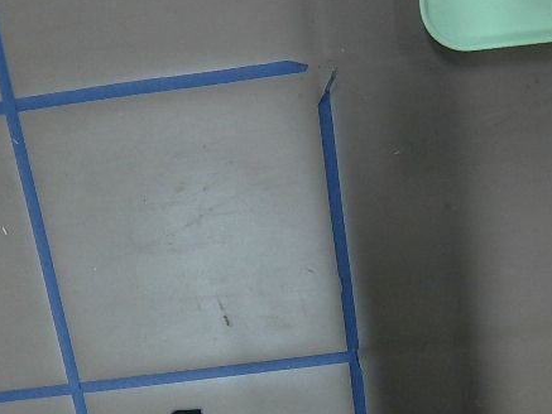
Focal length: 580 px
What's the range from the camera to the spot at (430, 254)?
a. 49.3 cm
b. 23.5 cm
a

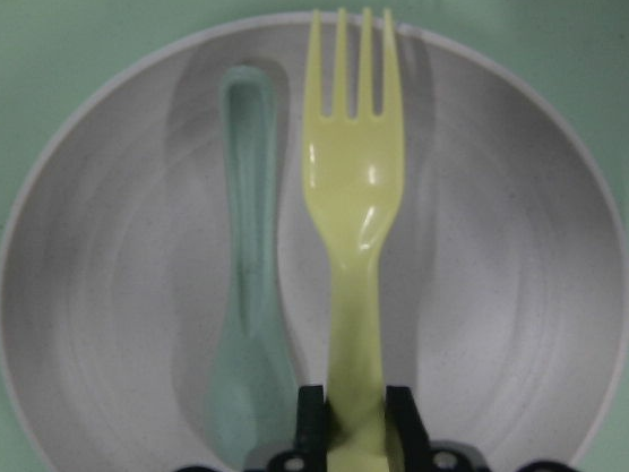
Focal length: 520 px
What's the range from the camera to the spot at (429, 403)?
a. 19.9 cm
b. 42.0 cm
a

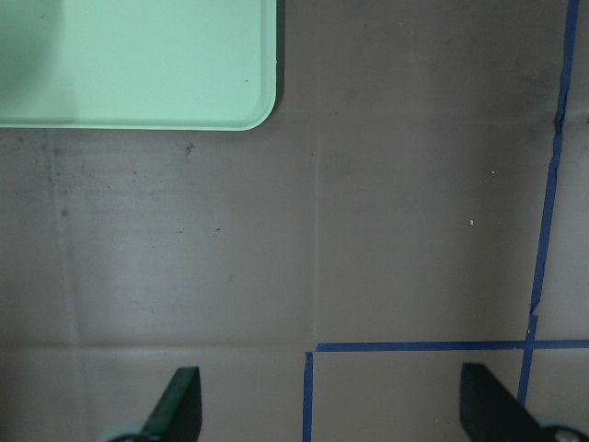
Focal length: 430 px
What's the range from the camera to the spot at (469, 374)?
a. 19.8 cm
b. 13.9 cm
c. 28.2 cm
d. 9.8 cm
b

